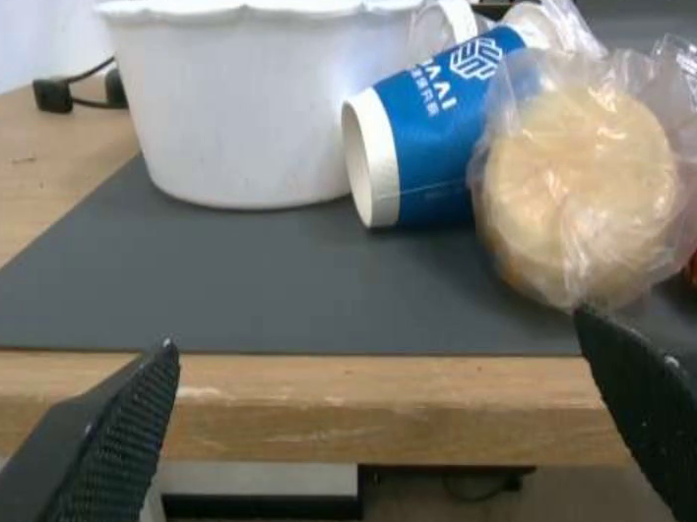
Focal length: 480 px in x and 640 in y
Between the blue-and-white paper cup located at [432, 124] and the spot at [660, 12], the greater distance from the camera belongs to the spot at [660, 12].
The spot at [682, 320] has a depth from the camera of 209 millimetres.
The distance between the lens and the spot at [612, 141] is 204 millimetres.
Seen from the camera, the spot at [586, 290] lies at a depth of 190 millimetres.
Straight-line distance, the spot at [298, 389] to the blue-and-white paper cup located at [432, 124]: 133 millimetres.
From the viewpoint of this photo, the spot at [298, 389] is 176 millimetres away.
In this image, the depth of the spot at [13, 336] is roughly 196 millimetres.
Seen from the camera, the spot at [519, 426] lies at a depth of 173 millimetres.
